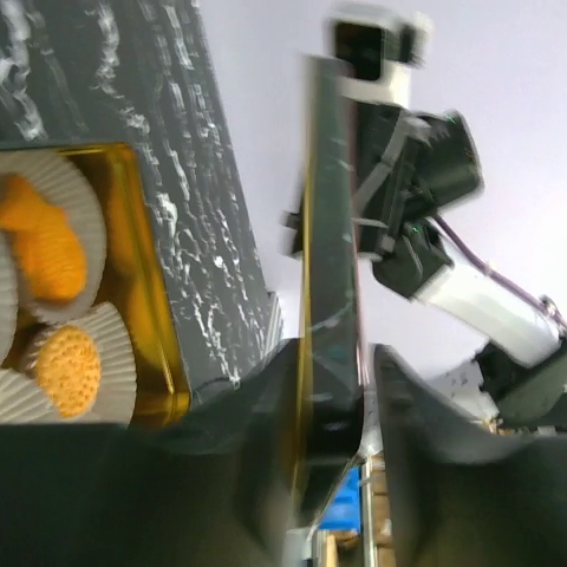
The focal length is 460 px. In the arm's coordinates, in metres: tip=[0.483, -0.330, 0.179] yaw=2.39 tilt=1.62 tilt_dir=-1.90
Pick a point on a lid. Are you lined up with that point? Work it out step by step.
Lid: at (328, 213)
Where the gripper would land if it went straight down: left of the image
Offset right in the image ≈ -0.042 m, ignoring height (the point only appears right of the landing spot because of the viewpoint)
Offset up in the image ≈ 0.007 m
Image right, in the arm's axes = (cos(yaw), sin(yaw)) = (cos(2.39), sin(2.39)) = (-0.731, 0.683)
Image up, in the arm's axes = (-sin(yaw), cos(yaw)) = (-0.683, -0.731)
Move = offset right × image right + offset up × image up = -0.042 × (-0.731, 0.683) + 0.007 × (-0.683, -0.731) = (0.026, -0.034) m
New position = tip + move = (0.483, -0.330) + (0.026, -0.034) = (0.509, -0.364) m
Length of the move = √(0.026² + (-0.034)²) = 0.043 m
Lined up (within 0.02 m)? 0.043 ≥ 0.02, so no
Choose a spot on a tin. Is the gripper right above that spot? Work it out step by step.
Tin: at (142, 272)
Where the gripper would land if it went straight down: left of the image
Offset right in the image ≈ 0.010 m
Offset up in the image ≈ 0.116 m
Image right, in the arm's axes = (cos(yaw), sin(yaw)) = (cos(2.39), sin(2.39)) = (-0.731, 0.683)
Image up, in the arm's axes = (-sin(yaw), cos(yaw)) = (-0.683, -0.731)
Move = offset right × image right + offset up × image up = 0.010 × (-0.731, 0.683) + 0.116 × (-0.683, -0.731) = (-0.087, -0.078) m
New position = tip + move = (0.483, -0.330) + (-0.087, -0.078) = (0.396, -0.408) m
Length of the move = √((-0.087)² + (-0.078)²) = 0.117 m
Lined up (within 0.02 m)? 0.117 ≥ 0.02, so no
